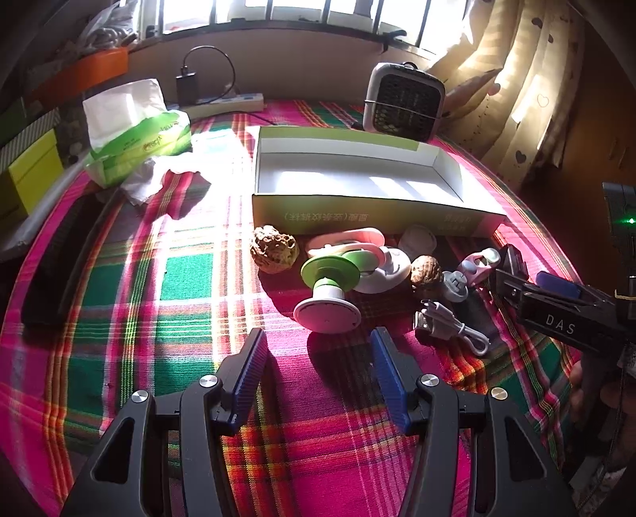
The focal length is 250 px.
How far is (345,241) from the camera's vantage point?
14.9cm

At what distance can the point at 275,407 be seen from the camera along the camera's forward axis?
0.344ft

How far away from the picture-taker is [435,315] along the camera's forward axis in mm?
135

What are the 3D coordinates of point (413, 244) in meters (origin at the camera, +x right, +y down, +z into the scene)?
(0.069, -0.019, 0.167)

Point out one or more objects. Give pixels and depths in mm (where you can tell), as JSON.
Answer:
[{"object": "small walnut", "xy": [426, 271], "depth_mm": 138}, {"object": "long black brush", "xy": [60, 255]}, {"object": "grey knob", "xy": [455, 284], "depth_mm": 147}, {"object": "open green box", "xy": [358, 217], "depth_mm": 169}, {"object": "green-and-white spool", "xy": [330, 294], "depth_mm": 116}, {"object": "white USB cable", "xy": [449, 324]}]

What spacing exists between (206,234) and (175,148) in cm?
16.3

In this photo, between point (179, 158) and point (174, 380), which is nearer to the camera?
point (174, 380)

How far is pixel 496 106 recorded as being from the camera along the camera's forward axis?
49.3cm

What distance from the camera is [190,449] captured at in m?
0.045

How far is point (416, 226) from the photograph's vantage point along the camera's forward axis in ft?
0.577

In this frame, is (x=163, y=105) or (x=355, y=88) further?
(x=355, y=88)

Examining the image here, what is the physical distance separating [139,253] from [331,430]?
6.89 inches

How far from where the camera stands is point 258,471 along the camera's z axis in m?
0.082

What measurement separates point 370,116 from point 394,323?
1.026ft

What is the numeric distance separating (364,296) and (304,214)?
0.217ft

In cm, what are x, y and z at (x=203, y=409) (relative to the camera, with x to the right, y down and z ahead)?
(-3.5, 4.3, 6.1)

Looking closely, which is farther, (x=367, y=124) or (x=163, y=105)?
(x=367, y=124)

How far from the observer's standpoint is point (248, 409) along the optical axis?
7.9 centimetres
